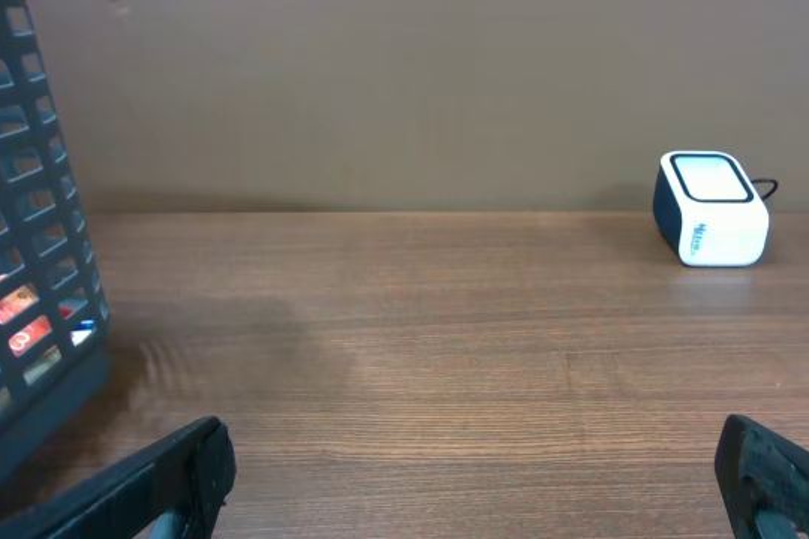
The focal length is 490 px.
The axial distance from the jaws to the basket located at [50, 300] is 18.3cm.
The left/right gap between the gripper fingers and the basket located at [50, 300] measures 25.8cm left.
